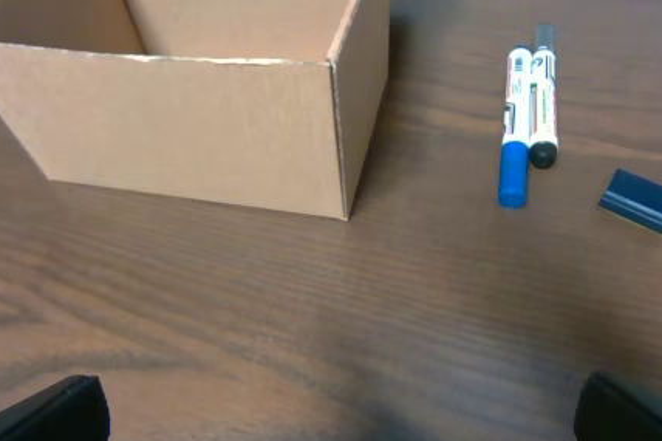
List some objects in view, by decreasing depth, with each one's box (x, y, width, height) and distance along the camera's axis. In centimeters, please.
1. black whiteboard marker: [529, 23, 29, 146], 27.8 cm
2. blue whiteboard marker: [498, 46, 34, 163], 27.4 cm

